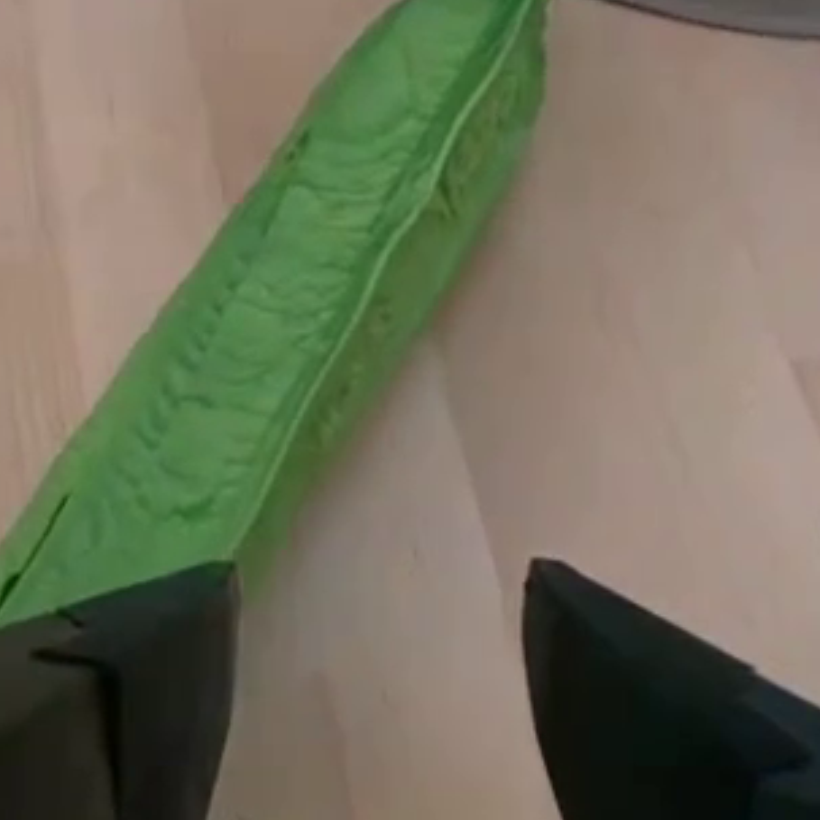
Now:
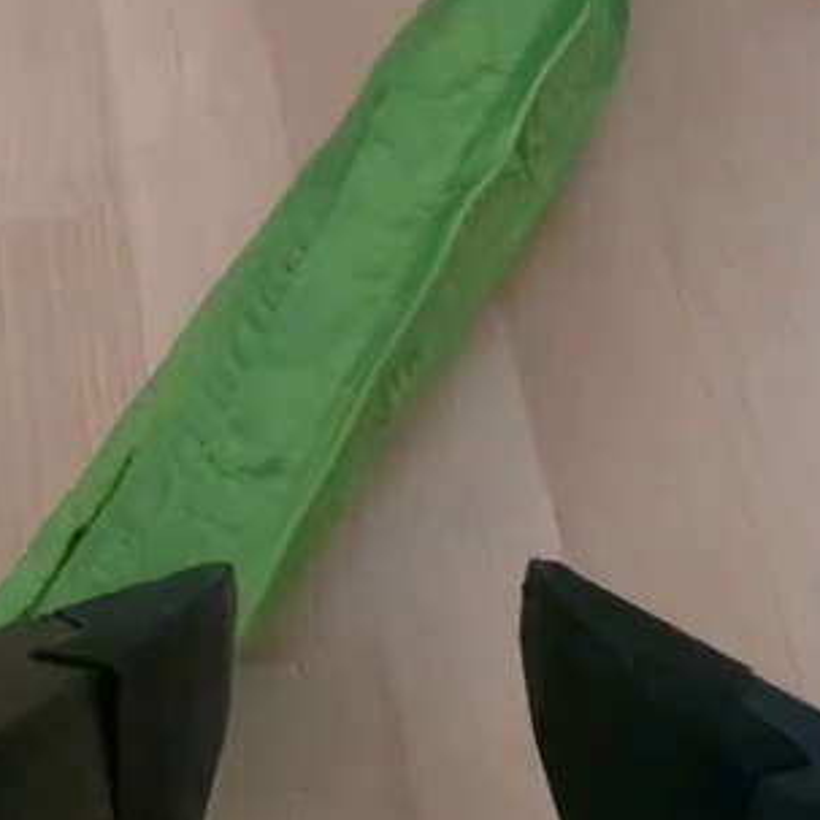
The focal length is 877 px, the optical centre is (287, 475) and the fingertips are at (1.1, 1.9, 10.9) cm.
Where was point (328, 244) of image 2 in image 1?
[256, 285]
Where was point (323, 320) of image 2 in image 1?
[251, 360]
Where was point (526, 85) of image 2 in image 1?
[447, 127]
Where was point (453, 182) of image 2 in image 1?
[378, 222]
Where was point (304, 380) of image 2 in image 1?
[233, 420]
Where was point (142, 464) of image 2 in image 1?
[74, 506]
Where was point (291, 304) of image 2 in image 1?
[220, 345]
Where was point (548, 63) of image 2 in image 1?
[467, 106]
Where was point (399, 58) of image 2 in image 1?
[322, 104]
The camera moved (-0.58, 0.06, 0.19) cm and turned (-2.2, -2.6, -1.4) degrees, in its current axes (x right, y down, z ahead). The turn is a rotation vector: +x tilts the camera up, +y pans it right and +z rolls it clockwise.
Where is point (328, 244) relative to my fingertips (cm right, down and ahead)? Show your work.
In image 1: (256, 285)
Lens distortion: small
Corrected for the turn = (256, 285) rotated by (2.2, 2.6, 1.4) degrees = (301, 249)
Parallax in x = 301 − 328 = -27 px
Pixels from centre = 301 − 287 = 14 px
Depth = (focal length × move right − pixels from centre × move ahead) ÷ parallax = (877 × (-0.58) − 14 × 0.19) ÷ (-27) = (-508.66 − 2.66) ÷ (-27) = -511.32 ÷ (-27) = 18.9 cm
Right of the camera = (x − centre x) × depth ÷ focal length = (328 − 287) × 18.9 ÷ 877 = 0.9 cm
Down from the camera = (y − centre y) × depth ÷ focal length = (244 − 475) × 18.9 ÷ 877 = -5.0 cm
Offset = (right, down, depth) − fingertips = (0.9, -5.0, 18.9) − (1.1, 1.9, 10.9) = (-0.2, -6.9, 8.0) cm
Between the fingers? no
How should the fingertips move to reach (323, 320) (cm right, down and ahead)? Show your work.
In image 1: (251, 360)
Lens distortion: small
Corrected for the turn = (251, 360) rotated by (2.2, 2.6, 1.4) degrees = (294, 325)
Parallax in x = 294 − 323 = -29 px
Pixels from centre = 294 − 287 = 7 px
Depth = (focal length × move right − pixels from centre × move ahead) ÷ parallax = (877 × (-0.58) − 7 × 0.19) ÷ (-29) = (-508.66 − 1.33) ÷ (-29) = -509.99 ÷ (-29) = 17.6 cm
Right of the camera = (x − centre x) × depth ÷ focal length = (323 − 287) × 17.6 ÷ 877 = 0.7 cm
Down from the camera = (y − centre y) × depth ÷ focal length = (320 − 475) × 17.6 ÷ 877 = -3.1 cm
Offset = (right, down, depth) − fingertips = (0.7, -3.1, 17.6) − (1.1, 1.9, 10.9) = (-0.4, -5.0, 6.7) cm
Between the fingers? no
